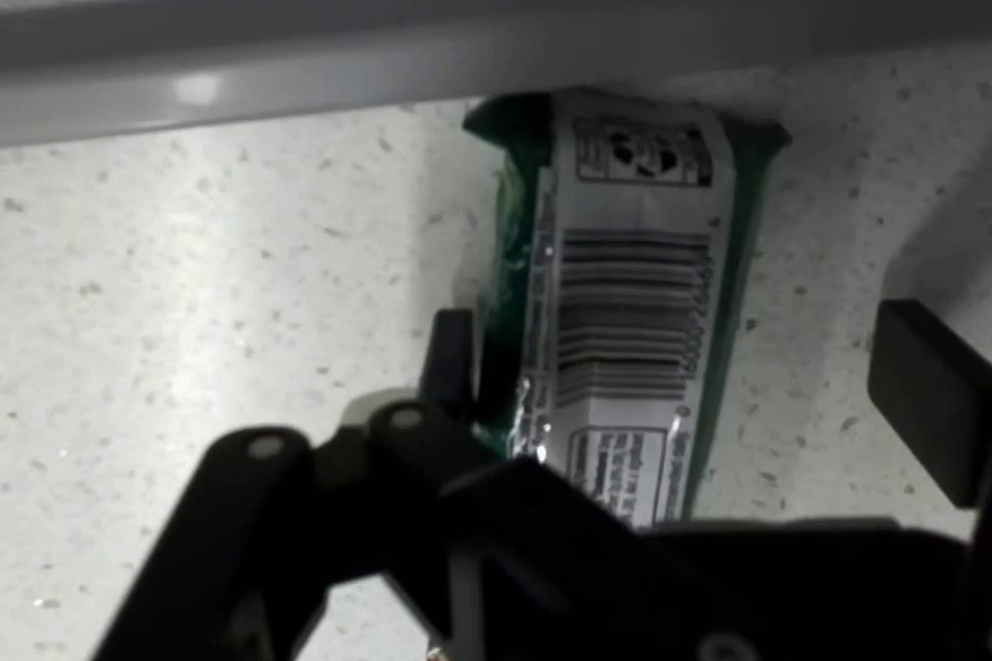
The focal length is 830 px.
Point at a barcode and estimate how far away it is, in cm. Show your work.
Location: (632, 272)
Endpoints: (559, 317), (702, 319)
Size in the image = sqrt((702 - 559)**2 + (319 - 317)**2) = 143 px
Physical size ~ 2.5 cm
Depth = focal length * physical size / size in the image = 830 * 2.5 / 143 = 14.5 cm
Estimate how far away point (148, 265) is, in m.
0.16
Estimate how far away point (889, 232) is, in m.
0.16
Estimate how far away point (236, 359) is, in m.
0.17
